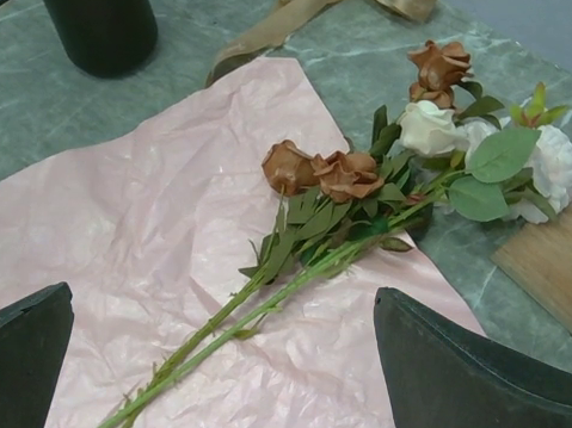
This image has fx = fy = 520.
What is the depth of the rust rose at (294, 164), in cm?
44.3
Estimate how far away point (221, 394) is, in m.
0.390
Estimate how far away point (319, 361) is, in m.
0.397
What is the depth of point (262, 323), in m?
0.413
